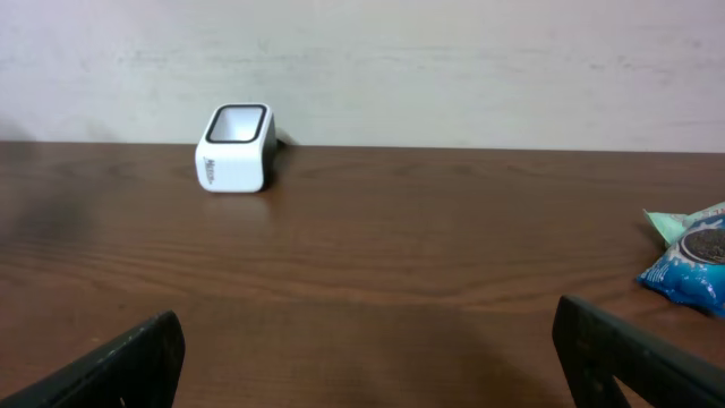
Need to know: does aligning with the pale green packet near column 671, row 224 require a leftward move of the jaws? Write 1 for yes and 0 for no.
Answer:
0
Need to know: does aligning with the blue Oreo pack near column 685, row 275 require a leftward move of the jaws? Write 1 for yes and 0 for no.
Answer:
0
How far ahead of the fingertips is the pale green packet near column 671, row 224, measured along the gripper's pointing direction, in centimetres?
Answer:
~25.9 cm
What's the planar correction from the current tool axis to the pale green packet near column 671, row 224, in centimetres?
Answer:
31.7 cm right, 10.4 cm down
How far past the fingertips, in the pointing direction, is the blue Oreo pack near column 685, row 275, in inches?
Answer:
~7.3 in
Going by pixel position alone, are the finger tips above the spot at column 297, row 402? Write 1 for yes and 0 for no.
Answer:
1
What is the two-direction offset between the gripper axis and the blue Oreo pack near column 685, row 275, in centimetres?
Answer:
27.7 cm right, 11.4 cm down
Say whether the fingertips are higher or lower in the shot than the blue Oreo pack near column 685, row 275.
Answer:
lower
